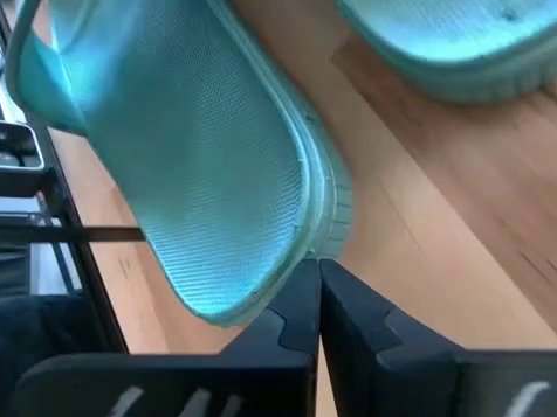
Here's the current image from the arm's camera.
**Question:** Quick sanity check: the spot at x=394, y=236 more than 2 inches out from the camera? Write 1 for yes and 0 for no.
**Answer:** 1

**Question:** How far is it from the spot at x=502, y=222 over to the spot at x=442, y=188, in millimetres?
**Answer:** 20 millimetres

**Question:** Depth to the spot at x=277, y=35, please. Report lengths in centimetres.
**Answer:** 16.2 centimetres

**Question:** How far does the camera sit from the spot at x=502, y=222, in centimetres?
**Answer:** 11.1 centimetres

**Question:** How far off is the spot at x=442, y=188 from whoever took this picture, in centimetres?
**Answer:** 12.1 centimetres

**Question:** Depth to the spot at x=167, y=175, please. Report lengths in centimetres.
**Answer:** 18.0 centimetres

